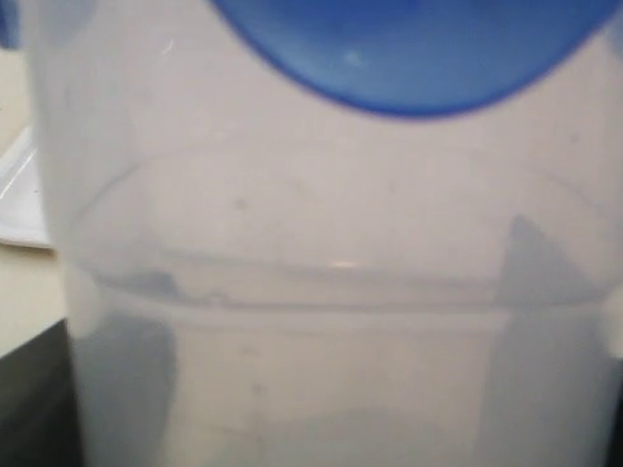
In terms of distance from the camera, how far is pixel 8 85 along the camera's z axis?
0.38m

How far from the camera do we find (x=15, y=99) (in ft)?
1.22

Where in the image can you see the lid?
(422,5)

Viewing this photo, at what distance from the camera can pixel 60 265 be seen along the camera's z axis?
0.903 ft

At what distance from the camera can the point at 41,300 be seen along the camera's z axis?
0.26 metres

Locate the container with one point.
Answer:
(346, 333)
